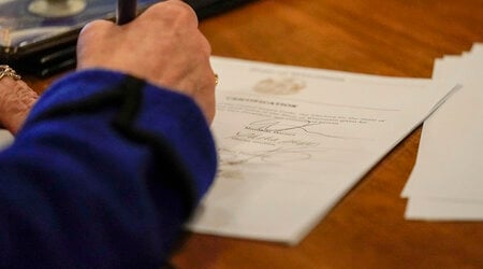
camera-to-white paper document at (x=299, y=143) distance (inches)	29.7
